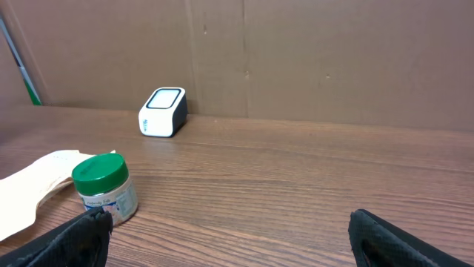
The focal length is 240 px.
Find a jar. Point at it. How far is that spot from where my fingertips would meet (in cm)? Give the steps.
Where the fingertips would meet: pixel (234, 220), depth ≈ 9.5 cm
Jar: pixel (102, 181), depth ≈ 29.9 cm
Ahead = object depth - fingertip depth = 29.9 - 9.5 = 20.4 cm
Right of the fingertips ≈ -16.6 cm
Down from the fingertips ≈ 2.6 cm
Distance = sqrt(ahead^2 + right^2 + down^2) = sqrt(20.4^2 + (-16.6)^2 + 2.6^2) = 26.4 cm
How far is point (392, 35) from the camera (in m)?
0.480
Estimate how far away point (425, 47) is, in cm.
47.3
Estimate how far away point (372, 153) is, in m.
0.461
